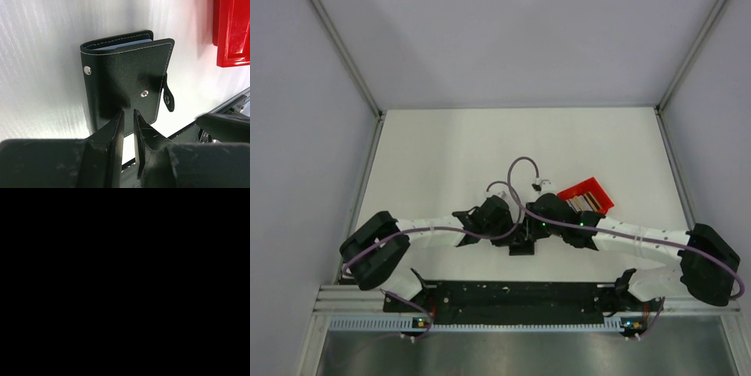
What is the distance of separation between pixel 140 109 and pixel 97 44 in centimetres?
7.9

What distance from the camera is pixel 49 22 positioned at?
9.4cm

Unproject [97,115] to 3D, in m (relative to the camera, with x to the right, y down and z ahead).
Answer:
(-0.026, 0.019, 0.137)

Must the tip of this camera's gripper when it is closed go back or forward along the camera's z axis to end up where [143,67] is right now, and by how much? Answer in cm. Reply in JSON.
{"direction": "back", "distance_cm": 1.9}

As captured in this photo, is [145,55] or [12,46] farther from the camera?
[145,55]

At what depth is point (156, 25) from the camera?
14.2 centimetres

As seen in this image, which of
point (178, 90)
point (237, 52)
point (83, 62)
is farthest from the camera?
point (178, 90)

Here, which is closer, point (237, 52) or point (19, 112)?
point (19, 112)

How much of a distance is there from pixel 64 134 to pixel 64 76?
2.25 inches

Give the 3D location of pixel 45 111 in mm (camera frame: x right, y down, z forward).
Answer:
(-64, 14, 119)

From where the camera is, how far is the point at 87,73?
11.4 cm

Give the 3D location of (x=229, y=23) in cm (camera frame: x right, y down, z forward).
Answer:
(10.5, -7.2, 15.4)

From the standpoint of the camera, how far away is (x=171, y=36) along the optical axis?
16.1 centimetres

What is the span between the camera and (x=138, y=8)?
12.4cm

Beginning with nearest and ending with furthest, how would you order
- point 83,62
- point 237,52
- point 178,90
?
point 83,62 < point 237,52 < point 178,90

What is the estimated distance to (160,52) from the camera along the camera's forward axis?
13.0 centimetres

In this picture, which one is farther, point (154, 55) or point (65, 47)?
point (154, 55)

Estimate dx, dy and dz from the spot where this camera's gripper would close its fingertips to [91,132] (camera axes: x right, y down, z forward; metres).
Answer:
(-0.038, 0.020, 0.009)

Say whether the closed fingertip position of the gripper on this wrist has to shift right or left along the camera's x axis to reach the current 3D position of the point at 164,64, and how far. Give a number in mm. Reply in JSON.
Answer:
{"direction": "right", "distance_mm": 33}

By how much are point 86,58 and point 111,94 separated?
0.038 meters

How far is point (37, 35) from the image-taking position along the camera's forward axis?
0.093 meters

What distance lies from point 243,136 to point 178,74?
0.116 metres

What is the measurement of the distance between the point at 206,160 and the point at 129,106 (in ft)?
0.393

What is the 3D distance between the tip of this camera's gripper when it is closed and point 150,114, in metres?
0.036

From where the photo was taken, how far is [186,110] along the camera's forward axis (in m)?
0.265

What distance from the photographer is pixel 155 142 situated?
0.073 meters

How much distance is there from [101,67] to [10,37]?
5.6 centimetres
